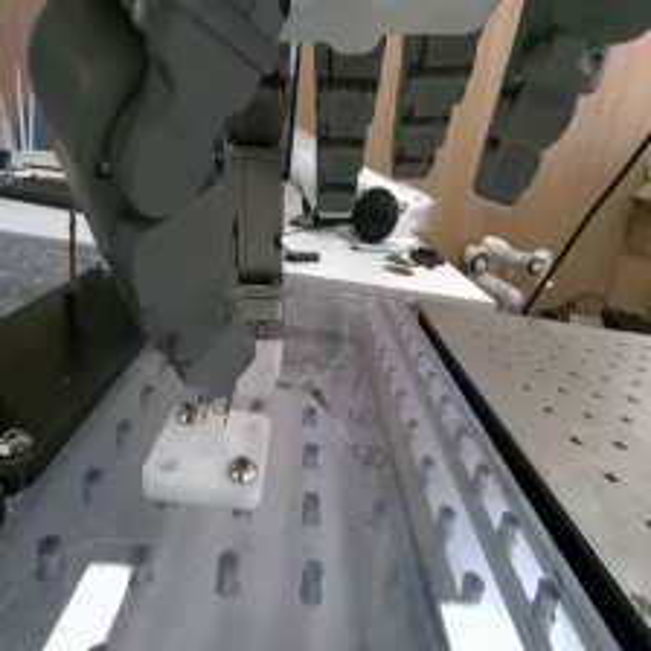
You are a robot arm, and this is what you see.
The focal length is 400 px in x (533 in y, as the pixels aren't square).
[INFO] the small white block near x=204, y=480 observed depth (mm): 129
[INFO] point x=7, y=335 observed depth (mm): 182
[INFO] point x=486, y=263 observed depth (mm): 2430
[INFO] point x=608, y=193 observed depth (mm): 343
[INFO] point x=74, y=396 observed depth (mm): 153
[INFO] point x=611, y=332 observed depth (mm): 380
[INFO] point x=591, y=393 depth (from camera) (mm): 255
[INFO] the small white block near x=204, y=480 ↔ point x=591, y=393 distance (mm): 245
